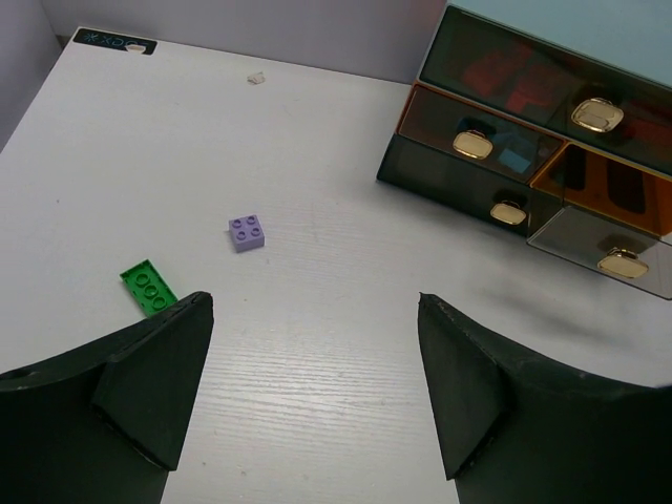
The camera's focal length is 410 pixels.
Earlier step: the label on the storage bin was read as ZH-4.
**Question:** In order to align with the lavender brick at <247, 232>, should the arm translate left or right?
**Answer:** Left

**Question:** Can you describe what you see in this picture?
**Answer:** Between two dark gripper fingers, a pale tabletop holds two small toy bricks, with a set of dark see-through drawers with gold-coloured handles at the upper right and a flat black item in the far left corner.

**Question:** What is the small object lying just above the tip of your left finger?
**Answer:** It is a green toy building brick lying with its hollow underside facing up.

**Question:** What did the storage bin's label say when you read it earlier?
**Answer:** The storage bin's label said ZH-4.

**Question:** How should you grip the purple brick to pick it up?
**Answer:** Gently, by two opposite sides.

